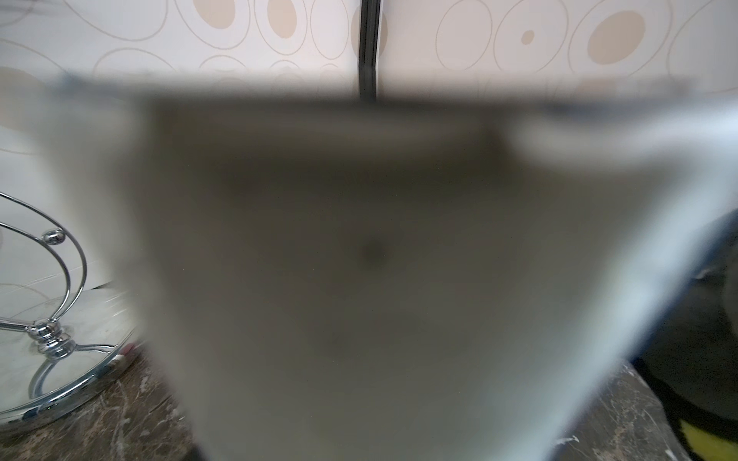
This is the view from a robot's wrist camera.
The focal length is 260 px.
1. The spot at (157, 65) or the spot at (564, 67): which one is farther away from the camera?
The spot at (564, 67) is further away.
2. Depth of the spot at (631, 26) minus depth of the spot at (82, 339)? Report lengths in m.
Around 0.087 meters, I think.
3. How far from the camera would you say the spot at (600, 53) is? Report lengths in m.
It's 0.372 meters away.
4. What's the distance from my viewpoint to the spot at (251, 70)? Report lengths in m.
Somewhere near 0.429 meters.
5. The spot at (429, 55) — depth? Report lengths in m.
0.523 meters, roughly.
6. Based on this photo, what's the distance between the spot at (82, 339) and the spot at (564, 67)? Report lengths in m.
roughly 0.701 meters
